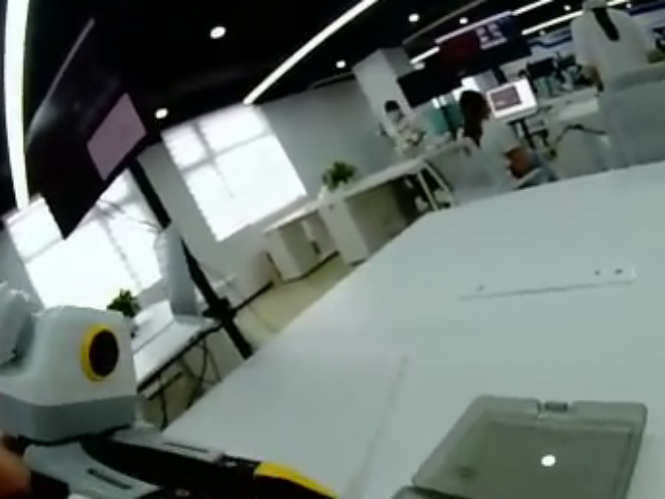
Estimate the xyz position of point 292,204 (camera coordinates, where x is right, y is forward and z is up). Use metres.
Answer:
(-0.580, 5.969, 0.674)

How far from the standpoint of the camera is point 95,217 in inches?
175.67

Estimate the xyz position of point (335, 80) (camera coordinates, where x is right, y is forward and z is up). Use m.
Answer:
(0.016, 6.847, 3.027)

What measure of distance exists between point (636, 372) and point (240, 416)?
0.58m

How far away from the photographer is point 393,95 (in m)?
5.70

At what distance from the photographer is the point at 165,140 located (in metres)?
5.17

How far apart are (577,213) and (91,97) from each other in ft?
3.55

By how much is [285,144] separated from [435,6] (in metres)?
3.04

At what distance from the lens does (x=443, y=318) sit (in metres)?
0.61

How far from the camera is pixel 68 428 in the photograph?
0.15 metres

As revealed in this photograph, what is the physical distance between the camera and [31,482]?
0.404 feet

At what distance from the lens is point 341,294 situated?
0.99m

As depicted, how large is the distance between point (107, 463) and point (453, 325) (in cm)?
49.8

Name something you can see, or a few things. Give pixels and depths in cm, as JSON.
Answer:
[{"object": "divider", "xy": [385, 436], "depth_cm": 40.7}, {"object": "box", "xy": [540, 463], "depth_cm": 24.4}]

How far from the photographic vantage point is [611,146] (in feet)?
2.98

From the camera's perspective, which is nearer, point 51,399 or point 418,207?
point 51,399

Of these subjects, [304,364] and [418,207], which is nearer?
[304,364]

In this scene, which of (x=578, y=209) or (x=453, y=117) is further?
(x=453, y=117)
